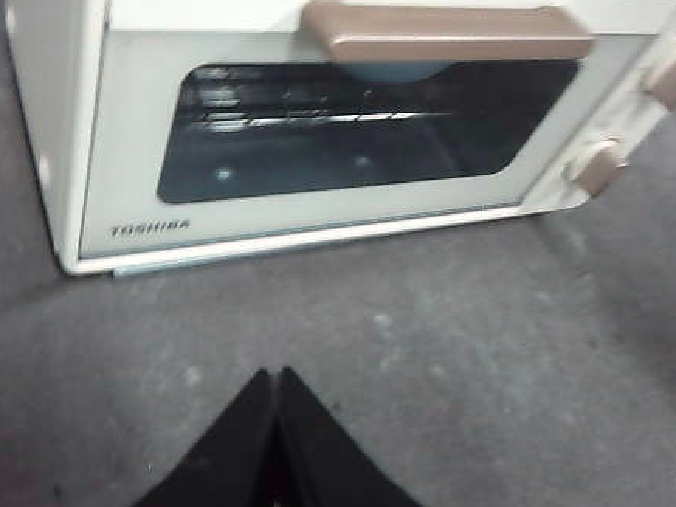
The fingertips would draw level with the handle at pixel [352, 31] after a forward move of 17cm.
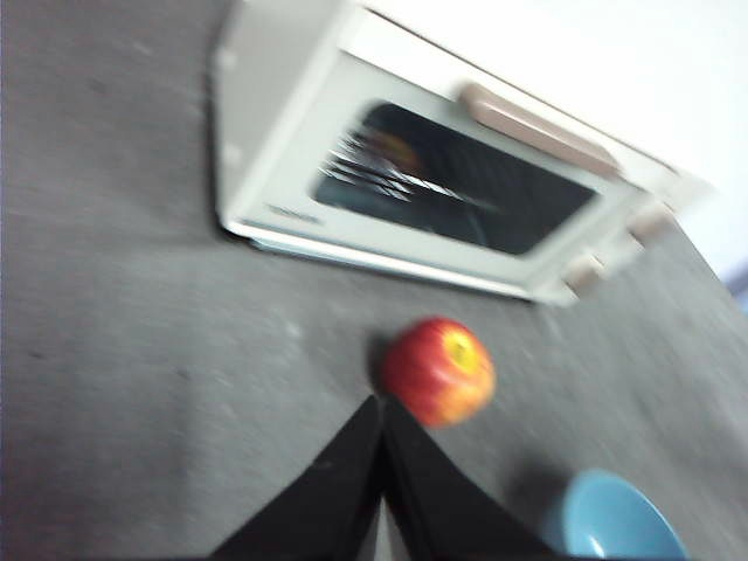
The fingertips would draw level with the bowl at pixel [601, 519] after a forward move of 20cm.
